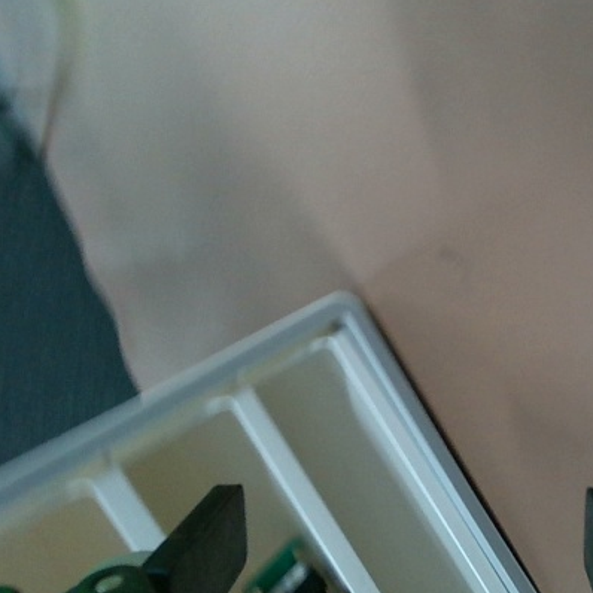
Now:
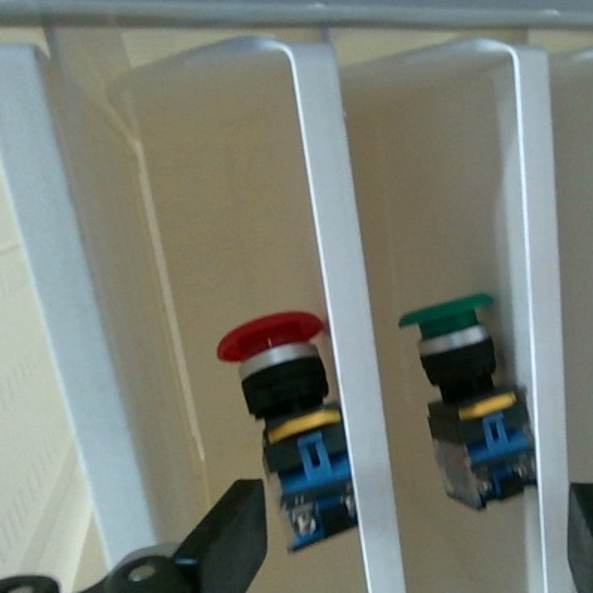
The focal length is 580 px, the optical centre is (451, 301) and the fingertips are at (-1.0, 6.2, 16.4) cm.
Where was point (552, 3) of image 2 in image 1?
[240, 365]
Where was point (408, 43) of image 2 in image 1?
[163, 429]
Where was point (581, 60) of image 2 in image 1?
[278, 370]
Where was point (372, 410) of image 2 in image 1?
out of view
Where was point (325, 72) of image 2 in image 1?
[116, 481]
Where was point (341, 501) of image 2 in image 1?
out of view
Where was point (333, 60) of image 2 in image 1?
[119, 470]
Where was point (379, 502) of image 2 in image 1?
out of view
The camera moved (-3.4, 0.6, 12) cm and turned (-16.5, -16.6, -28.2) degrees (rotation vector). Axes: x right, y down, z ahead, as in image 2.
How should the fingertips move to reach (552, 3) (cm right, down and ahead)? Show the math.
In image 1: (240, 365)
Lens distortion: small
Corrected for the turn = (240, 365) rotated by (16.5, 16.6, 28.2) degrees = (443, 139)
Parallax in y = 139 - 3 = 136 px
Pixels from centre = 139 - 301 = -162 px
Depth = (focal length * move down - pixels from centre * move ahead) / parallax = (580 * 0.6 - (-162) * 12) / 136 = (348 - (-1944)) / 136 = 2292 / 136 = 16.9 cm
Right of the camera = (x - centre x) * depth / focal length = (552 - 451) * 16.9 / 580 = 2.9 cm
Down from the camera = (y - centre y) * depth / focal length = (3 - 301) * 16.9 / 580 = -8.7 cm
From the fingertips = (right, down, depth) - fingertips = (2.9, -8.7, 16.9) - (-1.0, 6.2, 16.4) = (3.9, -14.9, 0.5) cm
Is that point where the fingertips would close? no
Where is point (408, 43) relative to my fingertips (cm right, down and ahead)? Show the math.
In image 1: (163, 429)
Lens distortion: small
Corrected for the turn = (163, 429) rotated by (16.5, 16.6, 28.2) degrees = (360, 162)
Parallax in y = 162 - 43 = 119 px
Pixels from centre = 162 - 301 = -139 px
Depth = (focal length * move down - pixels from centre * move ahead) / parallax = (580 * 0.6 - (-139) * 12) / 119 = (348 - (-1668)) / 119 = 2016 / 119 = 16.9 cm
Right of the camera = (x - centre x) * depth / focal length = (408 - 451) * 16.9 / 580 = -1.3 cm
Down from the camera = (y - centre y) * depth / focal length = (43 - 301) * 16.9 / 580 = -7.5 cm
From the fingertips = (right, down, depth) - fingertips = (-1.3, -7.5, 16.9) - (-1.0, 6.2, 16.4) = (-0.3, -13.7, 0.5) cm
Is that point where the fingertips would close? no
